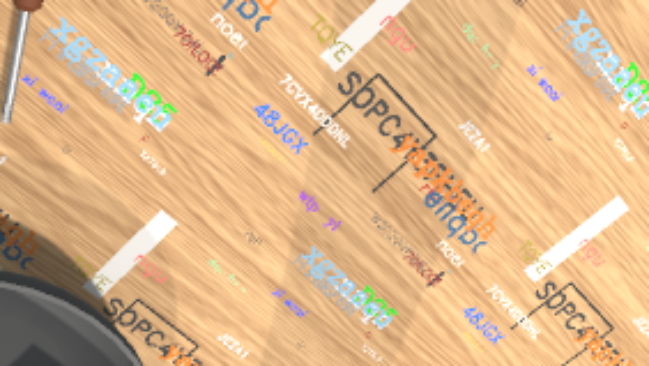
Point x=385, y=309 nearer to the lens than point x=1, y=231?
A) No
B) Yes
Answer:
A
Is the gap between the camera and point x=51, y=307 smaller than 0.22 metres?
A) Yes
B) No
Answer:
B
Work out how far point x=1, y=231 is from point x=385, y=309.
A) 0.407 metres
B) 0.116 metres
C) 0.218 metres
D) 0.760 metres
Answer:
C
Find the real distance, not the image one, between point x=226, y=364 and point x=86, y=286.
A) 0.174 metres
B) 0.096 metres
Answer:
B
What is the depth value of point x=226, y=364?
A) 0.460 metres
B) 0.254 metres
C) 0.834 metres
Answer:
A
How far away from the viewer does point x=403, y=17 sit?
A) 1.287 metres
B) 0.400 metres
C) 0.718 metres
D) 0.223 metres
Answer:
B
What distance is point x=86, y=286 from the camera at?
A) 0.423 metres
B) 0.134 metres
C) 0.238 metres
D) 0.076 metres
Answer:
A
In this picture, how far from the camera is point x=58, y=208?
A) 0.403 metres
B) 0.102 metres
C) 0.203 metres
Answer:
A
